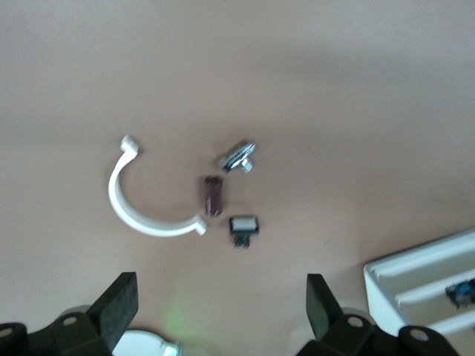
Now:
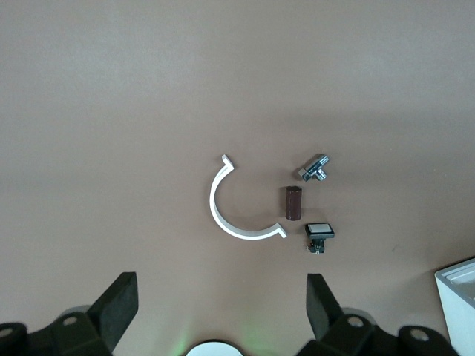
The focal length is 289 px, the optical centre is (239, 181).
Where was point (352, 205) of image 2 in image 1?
[283, 198]
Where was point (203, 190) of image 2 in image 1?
[104, 177]
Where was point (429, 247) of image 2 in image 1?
[361, 241]
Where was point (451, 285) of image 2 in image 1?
[377, 279]
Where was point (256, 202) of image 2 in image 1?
[170, 192]
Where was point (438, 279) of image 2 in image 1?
[366, 272]
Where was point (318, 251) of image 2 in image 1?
[243, 245]
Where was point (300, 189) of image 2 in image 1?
[221, 181]
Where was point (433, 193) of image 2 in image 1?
[371, 188]
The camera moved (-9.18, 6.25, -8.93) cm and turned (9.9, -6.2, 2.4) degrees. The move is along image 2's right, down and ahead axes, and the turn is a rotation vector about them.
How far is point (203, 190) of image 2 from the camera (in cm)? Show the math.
In image 1: (104, 177)
Lens distortion: small
Without the rotation = (104, 177) rotated by (-9.9, 6.2, -2.4) degrees = (140, 231)
Parallax in x = 140 - 203 = -63 px
Pixels from centre = 140 - 239 = -99 px
Depth = (focal length * move right - pixels from centre * move ahead) / parallax = (289 * (-9.18) - (-99) * (-8.93)) / (-63) = (-2653.02 - 884.07) / (-63) = -3537.09 / (-63) = 56.1 cm
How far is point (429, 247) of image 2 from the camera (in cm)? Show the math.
In image 1: (361, 241)
Lens distortion: small
Without the rotation = (361, 241) rotated by (-9.9, 6.2, -2.4) degrees = (412, 294)
Parallax in y = 294 - 247 = 47 px
Pixels from centre = 294 - 181 = 113 px
Depth = (focal length * move down - pixels from centre * move ahead) / parallax = (289 * 6.25 - 113 * (-8.93)) / 47 = (1806.25 - (-1009.09)) / 47 = 2815.34 / 47 = 59.9 cm
